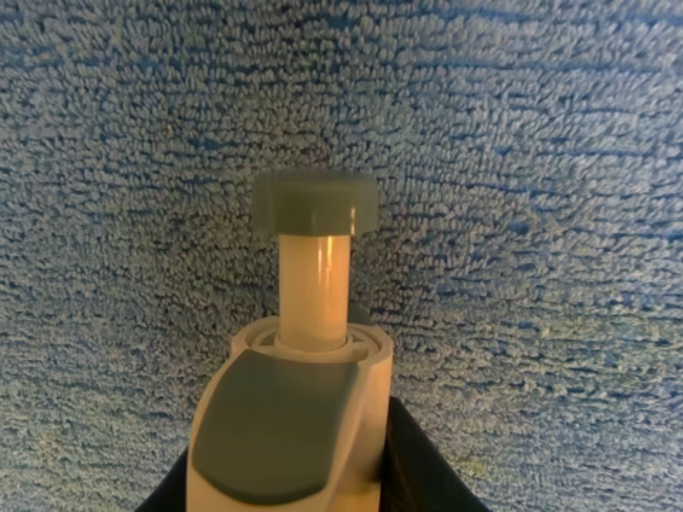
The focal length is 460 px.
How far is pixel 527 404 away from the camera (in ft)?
0.36

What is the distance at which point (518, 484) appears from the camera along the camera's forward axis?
12.0cm

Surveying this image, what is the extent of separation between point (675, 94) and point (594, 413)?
0.07m

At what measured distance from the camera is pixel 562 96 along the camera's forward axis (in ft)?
0.28

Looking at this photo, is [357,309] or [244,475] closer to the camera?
[244,475]

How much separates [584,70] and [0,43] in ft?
0.36

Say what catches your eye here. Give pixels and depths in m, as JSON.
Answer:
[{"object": "pipette", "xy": [292, 418], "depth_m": 0.067}, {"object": "grey plunger button", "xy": [315, 202], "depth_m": 0.070}]

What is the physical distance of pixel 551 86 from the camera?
8.4cm

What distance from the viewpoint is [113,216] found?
0.10 metres

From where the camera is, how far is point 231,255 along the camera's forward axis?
10.0 cm

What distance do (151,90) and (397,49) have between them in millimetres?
48

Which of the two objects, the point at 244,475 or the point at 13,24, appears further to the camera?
the point at 13,24

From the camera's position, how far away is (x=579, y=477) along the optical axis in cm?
11.8

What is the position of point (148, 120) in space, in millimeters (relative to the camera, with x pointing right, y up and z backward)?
(-39, 28, -90)

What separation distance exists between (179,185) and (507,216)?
2.63 inches

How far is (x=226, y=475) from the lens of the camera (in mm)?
60

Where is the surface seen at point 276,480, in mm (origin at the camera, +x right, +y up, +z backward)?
(-9, -30, -60)
